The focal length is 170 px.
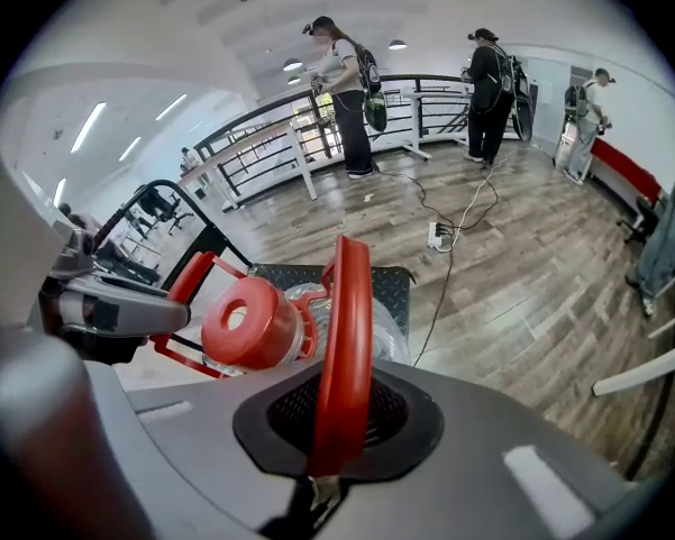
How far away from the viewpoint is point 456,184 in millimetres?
1206

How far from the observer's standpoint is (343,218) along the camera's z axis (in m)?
1.259

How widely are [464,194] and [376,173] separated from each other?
0.891 meters

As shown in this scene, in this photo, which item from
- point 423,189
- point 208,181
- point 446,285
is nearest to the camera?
point 446,285

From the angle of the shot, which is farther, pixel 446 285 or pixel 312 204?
pixel 312 204

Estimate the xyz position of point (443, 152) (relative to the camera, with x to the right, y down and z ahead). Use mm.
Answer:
(1334, -1512, 1680)

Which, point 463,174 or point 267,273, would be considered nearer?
point 267,273

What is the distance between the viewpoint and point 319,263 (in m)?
1.043

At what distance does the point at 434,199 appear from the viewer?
1.146 m

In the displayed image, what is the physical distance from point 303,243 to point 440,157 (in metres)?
1.885

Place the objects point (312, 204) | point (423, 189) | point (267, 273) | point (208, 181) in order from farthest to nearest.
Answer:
point (208, 181)
point (312, 204)
point (423, 189)
point (267, 273)

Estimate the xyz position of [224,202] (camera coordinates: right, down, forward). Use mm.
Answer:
(-1930, -1147, 2469)

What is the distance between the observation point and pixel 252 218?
171.2 centimetres

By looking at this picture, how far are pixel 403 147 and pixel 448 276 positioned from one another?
83.91 inches

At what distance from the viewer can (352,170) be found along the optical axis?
160.9cm

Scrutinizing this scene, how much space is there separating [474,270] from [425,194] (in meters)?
0.767

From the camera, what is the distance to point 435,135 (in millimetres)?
1923

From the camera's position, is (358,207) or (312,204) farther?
(312,204)

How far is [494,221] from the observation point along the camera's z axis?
0.873m

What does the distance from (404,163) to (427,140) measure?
901mm

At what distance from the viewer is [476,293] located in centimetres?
66.6

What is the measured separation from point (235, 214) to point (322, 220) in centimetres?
138.4

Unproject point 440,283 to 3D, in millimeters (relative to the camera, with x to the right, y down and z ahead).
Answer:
(510, 66, 753)
